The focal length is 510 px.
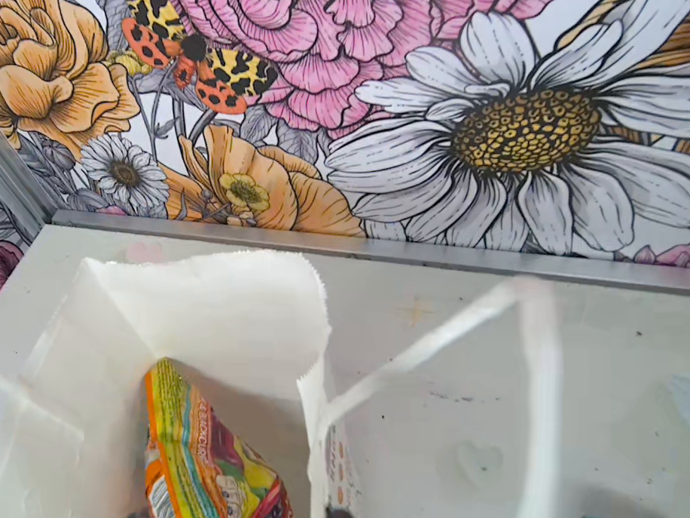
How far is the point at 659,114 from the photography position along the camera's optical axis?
1.378 ft

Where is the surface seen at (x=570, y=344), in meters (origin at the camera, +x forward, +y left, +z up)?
(0.479, -0.181, -0.067)

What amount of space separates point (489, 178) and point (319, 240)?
191mm

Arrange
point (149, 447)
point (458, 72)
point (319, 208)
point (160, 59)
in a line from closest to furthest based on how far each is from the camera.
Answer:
point (149, 447) → point (458, 72) → point (160, 59) → point (319, 208)

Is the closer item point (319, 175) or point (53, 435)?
point (53, 435)

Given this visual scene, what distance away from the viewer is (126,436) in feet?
0.802

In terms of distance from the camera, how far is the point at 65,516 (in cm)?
20.0

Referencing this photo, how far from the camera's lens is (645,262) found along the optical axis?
0.539 meters

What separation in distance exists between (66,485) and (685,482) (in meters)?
0.409

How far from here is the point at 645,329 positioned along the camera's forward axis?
48.1 cm

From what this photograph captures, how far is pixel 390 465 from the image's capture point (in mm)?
429

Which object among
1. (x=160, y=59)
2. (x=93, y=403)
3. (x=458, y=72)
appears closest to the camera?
(x=93, y=403)

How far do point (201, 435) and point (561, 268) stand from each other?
1.302 ft

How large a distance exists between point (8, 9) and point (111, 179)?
0.745 ft

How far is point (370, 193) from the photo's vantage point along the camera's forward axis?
54.1 centimetres

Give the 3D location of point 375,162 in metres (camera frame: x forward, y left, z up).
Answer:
(0.509, -0.023, 0.087)

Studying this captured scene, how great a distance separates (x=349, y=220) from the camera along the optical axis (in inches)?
22.94

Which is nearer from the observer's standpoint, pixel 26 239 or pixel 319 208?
pixel 319 208

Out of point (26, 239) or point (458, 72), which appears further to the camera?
point (26, 239)

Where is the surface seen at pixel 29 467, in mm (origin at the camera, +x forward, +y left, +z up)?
(186, 129, -81)

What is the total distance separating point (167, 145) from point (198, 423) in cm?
37.3

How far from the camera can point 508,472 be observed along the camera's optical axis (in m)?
0.422

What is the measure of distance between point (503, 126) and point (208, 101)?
0.270 m
